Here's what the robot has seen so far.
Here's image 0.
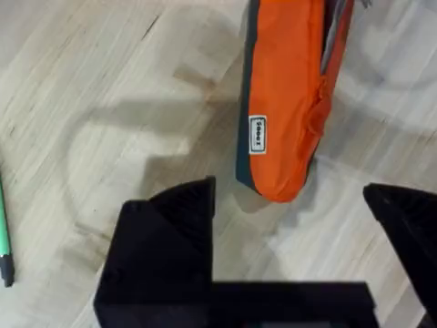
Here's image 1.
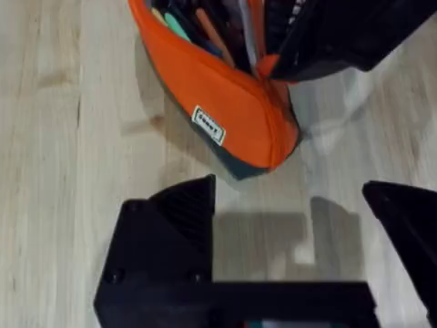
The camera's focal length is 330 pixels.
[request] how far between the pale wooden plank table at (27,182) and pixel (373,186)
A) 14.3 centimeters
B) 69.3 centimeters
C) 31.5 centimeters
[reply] C
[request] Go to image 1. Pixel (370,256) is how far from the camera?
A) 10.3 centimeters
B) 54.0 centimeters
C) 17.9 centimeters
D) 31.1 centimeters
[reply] D
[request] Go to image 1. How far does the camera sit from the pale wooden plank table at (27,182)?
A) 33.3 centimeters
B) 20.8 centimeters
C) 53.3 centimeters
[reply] A
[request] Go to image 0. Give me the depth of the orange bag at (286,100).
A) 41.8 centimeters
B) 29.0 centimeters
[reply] B
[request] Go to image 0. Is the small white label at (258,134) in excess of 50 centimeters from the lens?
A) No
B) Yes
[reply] A
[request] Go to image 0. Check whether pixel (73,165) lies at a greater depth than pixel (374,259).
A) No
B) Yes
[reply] A
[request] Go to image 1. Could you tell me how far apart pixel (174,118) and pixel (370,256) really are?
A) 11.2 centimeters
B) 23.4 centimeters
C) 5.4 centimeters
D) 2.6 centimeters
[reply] B
